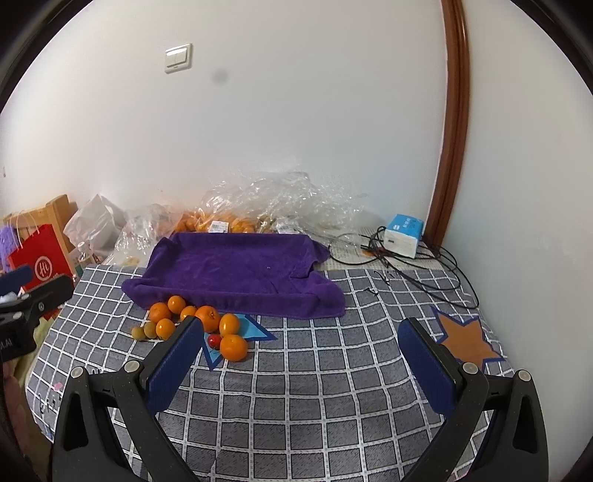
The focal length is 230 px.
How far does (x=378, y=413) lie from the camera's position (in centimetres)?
21.8

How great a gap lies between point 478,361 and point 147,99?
101.7 centimetres

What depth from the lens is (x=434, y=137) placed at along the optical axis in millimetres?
530

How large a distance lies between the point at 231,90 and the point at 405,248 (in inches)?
24.14

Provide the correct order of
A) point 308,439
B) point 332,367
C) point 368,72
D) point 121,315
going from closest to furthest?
point 308,439 < point 332,367 < point 121,315 < point 368,72

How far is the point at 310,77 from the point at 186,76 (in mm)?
348

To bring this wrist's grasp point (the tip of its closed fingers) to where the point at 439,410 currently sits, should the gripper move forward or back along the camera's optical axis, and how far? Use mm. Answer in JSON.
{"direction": "back", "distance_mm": 71}

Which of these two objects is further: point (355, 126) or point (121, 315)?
point (355, 126)

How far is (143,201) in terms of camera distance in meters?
0.629

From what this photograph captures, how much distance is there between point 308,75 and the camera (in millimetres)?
461

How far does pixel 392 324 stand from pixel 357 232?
1.026ft

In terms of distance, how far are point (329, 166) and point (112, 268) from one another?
62.0 centimetres

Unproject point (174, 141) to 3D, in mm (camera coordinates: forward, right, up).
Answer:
(539, -372, 325)

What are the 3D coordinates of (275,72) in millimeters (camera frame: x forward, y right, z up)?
(454, -65, 466)

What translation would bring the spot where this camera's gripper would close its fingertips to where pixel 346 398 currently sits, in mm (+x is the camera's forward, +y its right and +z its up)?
(113, 56, -147)

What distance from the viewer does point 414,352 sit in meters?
0.086

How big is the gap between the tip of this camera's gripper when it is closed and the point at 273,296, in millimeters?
230

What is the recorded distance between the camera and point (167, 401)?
0.205 ft

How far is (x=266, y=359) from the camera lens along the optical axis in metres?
0.293

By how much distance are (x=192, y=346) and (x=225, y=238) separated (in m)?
0.449

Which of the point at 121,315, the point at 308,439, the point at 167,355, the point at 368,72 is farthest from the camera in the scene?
the point at 368,72

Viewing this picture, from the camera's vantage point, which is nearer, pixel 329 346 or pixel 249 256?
pixel 329 346

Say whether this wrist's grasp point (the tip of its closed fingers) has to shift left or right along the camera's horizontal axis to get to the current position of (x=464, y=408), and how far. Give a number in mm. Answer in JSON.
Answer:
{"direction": "right", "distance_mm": 47}

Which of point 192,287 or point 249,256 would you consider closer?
point 192,287

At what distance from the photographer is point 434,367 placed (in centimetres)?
6.8

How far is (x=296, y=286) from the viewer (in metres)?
0.417

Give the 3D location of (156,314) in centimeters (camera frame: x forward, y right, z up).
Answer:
(30.8, -23.3, -10.0)
